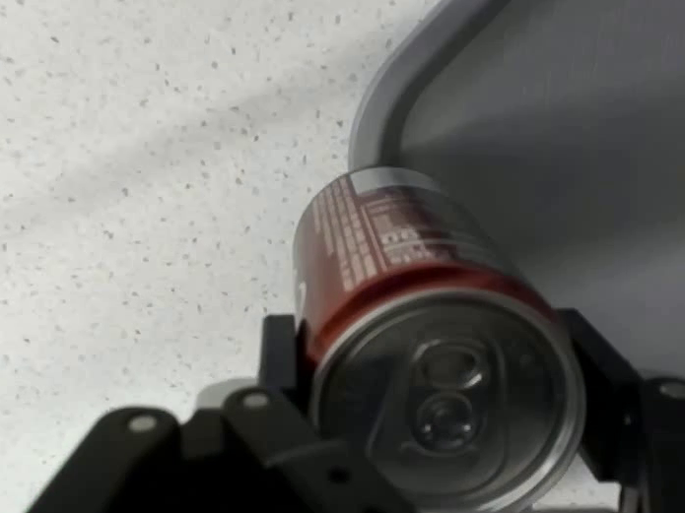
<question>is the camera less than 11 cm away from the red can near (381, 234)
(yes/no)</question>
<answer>no</answer>
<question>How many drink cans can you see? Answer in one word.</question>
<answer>One</answer>
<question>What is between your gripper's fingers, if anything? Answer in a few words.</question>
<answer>A red drink can</answer>
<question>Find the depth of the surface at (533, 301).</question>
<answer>14.2 cm</answer>
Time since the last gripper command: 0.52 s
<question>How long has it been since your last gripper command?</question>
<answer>It has been 0.52 s since my last gripper command.</answer>
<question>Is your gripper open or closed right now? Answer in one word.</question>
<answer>Open</answer>
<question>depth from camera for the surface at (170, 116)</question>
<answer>26.9 cm</answer>
